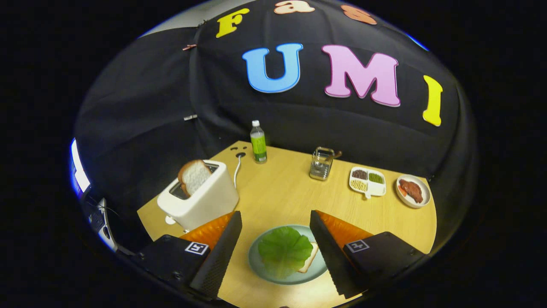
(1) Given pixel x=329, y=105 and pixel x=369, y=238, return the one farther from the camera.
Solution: pixel x=329, y=105
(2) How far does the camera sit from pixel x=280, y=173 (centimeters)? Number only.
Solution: 57.6
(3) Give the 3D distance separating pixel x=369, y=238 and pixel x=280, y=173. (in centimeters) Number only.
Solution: 51.1
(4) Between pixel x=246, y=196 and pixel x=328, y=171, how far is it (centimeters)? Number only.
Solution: 31.6
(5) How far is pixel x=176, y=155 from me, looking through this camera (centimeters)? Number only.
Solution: 76.3
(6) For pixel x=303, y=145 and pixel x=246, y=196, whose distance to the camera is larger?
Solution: pixel x=303, y=145
